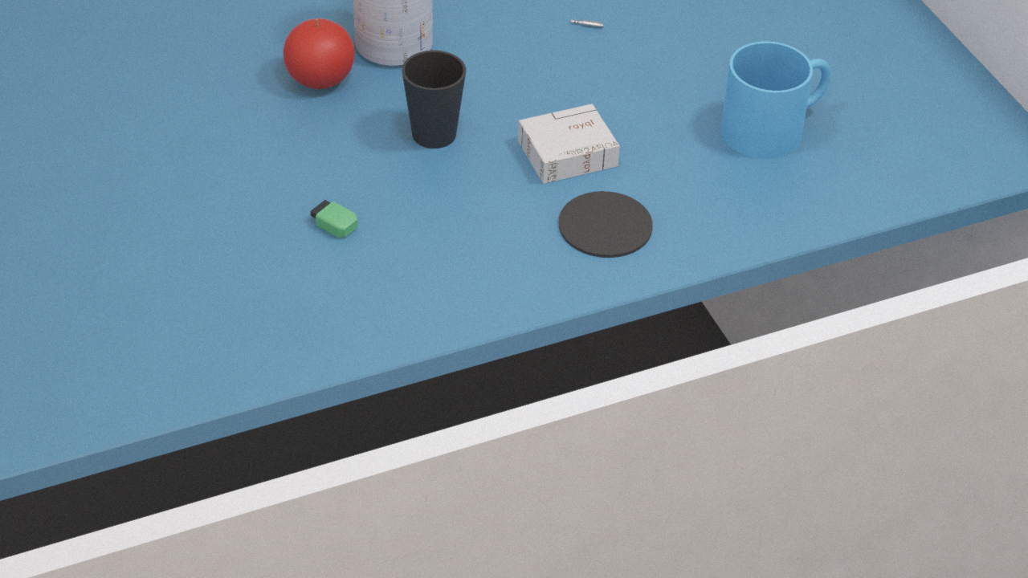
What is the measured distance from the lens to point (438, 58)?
1.92 m

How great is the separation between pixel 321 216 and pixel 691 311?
1231 mm

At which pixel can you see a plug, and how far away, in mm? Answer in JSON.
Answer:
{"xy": [335, 218], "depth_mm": 1837}

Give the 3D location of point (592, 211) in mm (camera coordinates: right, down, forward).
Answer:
(78, -77, 1872)

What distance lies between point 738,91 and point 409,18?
0.36 m

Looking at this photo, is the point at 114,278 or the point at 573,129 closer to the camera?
the point at 114,278

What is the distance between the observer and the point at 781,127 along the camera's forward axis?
1916mm

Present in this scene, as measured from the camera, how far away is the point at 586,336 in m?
2.92

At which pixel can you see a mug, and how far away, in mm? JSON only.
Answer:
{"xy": [768, 111], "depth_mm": 1900}

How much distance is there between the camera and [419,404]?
2815 millimetres

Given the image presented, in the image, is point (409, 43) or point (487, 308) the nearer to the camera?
point (487, 308)

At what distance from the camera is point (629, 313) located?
1.80 meters

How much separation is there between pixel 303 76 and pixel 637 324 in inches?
43.20

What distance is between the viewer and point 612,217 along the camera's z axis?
6.126 ft

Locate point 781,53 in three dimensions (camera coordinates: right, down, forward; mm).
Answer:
(277, -245, 1946)

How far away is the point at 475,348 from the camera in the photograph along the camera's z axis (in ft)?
5.72

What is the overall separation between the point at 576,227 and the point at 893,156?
0.36m

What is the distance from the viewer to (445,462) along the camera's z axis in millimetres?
1243

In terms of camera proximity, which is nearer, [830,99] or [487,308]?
[487,308]
